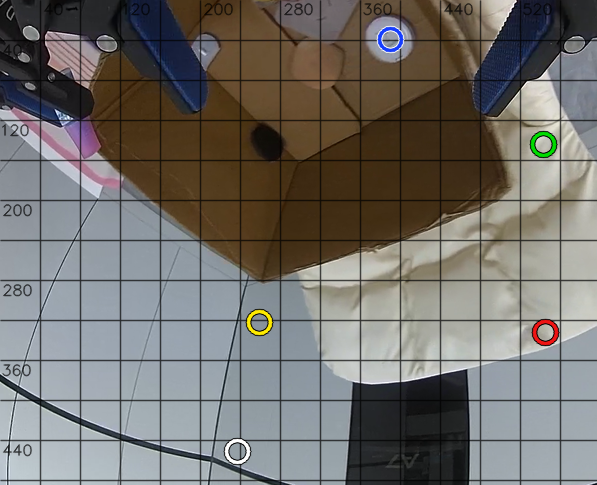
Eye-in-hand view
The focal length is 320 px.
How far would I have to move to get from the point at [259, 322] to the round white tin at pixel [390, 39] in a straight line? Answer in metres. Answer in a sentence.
A straight line from the point at [259, 322] to the round white tin at pixel [390, 39] would be 1.368 m long.

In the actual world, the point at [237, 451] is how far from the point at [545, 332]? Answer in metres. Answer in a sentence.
From the point at [237, 451] to the point at [545, 332] it is 1.276 m.

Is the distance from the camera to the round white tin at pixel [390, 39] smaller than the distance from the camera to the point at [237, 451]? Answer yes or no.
yes

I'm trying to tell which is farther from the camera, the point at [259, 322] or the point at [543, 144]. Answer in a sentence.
Looking at the point at [259, 322] and the point at [543, 144], the one further back is the point at [259, 322].

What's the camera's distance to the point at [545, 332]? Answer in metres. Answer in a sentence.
Along the camera's viewing axis, the point at [545, 332] is 0.298 m out.

